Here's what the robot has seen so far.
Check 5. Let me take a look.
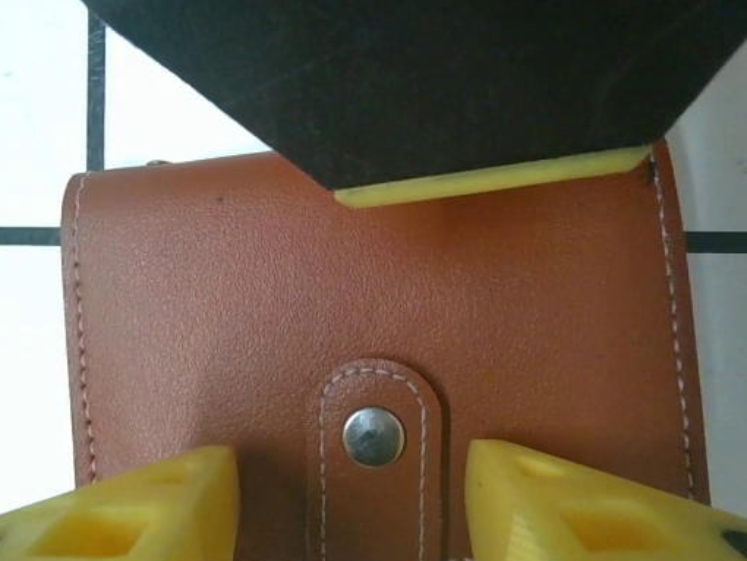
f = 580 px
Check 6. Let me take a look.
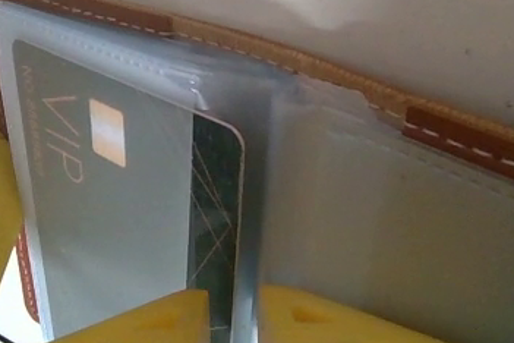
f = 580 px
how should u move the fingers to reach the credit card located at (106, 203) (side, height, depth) Left by 25 millimeters, up by 3 millimeters and forward by 27 millimeters
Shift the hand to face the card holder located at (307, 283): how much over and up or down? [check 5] Left by 7 millimeters and up by 27 millimeters
